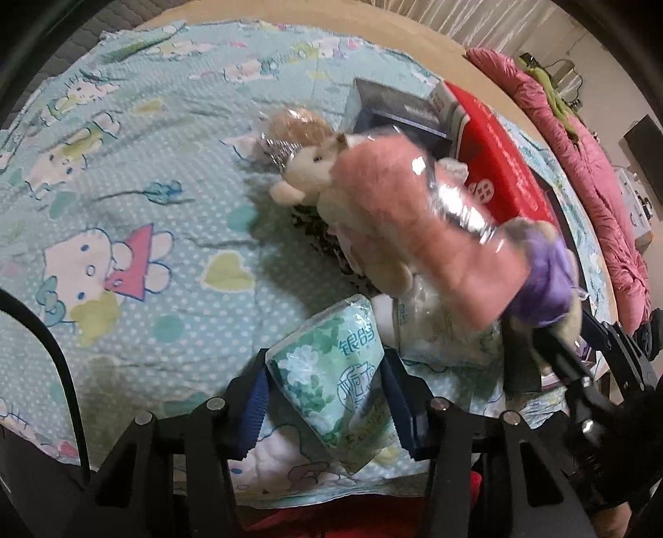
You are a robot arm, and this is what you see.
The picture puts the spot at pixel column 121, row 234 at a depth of 4.7 inches.
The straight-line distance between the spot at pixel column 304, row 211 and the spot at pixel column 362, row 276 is 2.1 inches.
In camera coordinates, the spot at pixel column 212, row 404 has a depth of 2.8 inches.
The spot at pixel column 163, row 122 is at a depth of 6.1 inches.
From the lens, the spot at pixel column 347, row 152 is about 3.8 inches away.
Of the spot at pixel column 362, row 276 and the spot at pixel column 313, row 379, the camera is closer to the spot at pixel column 313, row 379.
